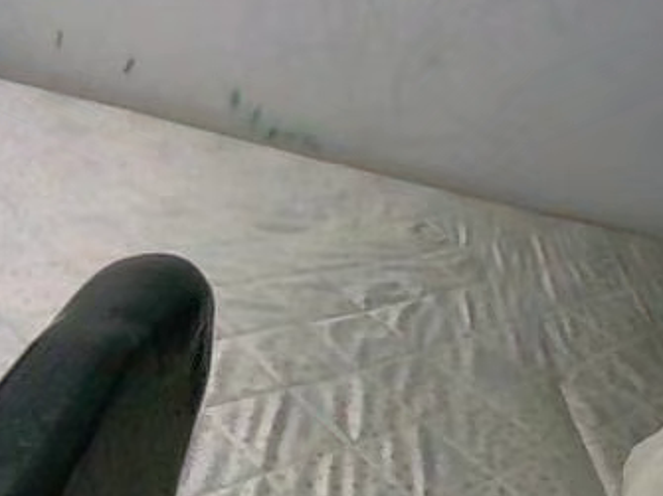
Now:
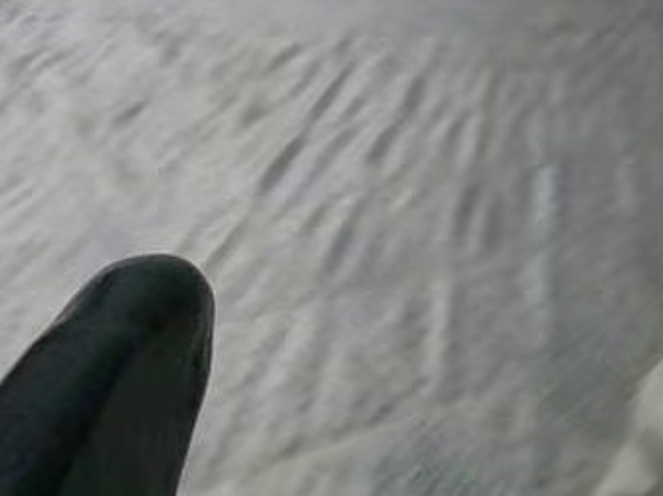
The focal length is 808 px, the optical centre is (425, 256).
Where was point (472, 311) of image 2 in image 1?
out of view
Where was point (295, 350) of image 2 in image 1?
out of view
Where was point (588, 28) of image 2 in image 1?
[403, 295]
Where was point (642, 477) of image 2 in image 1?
out of view
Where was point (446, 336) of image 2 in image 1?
out of view
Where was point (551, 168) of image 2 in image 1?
out of view
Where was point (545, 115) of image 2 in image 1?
[340, 453]
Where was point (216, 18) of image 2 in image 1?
out of view
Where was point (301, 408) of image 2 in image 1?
out of view
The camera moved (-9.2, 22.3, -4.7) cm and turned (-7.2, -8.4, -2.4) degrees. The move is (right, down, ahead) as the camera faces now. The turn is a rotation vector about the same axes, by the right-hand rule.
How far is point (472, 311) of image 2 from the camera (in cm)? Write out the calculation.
In image 1: out of view, so can't triangulate
Depth ≈ 51.3 cm
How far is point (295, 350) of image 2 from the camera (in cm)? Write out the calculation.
In image 1: out of view, so can't triangulate
Depth ≈ 44.7 cm
